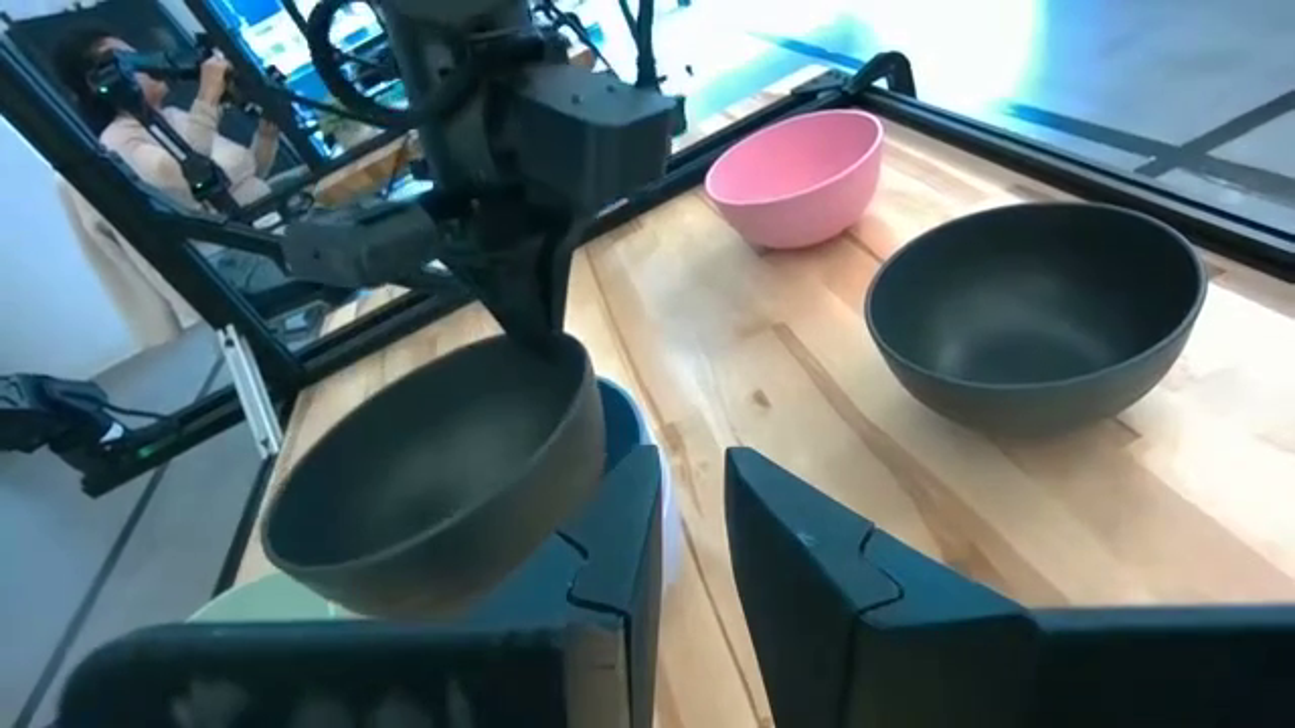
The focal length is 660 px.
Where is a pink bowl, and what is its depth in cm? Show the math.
Location: (806, 211)
Opposite edges: (719, 209), (880, 155)
Size in the image = √((880 − 719)² + (209 − 155)²) = 170 px
Actual size ≈ 13.0 cm
Distance = focal length × actual size / size in the image = 660 × 13.0 / 170 = 50.5 cm
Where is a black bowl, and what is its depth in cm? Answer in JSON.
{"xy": [1037, 302], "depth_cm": 38.3}
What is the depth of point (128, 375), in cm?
335.9
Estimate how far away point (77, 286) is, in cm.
335.5
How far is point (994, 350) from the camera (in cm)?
38.6
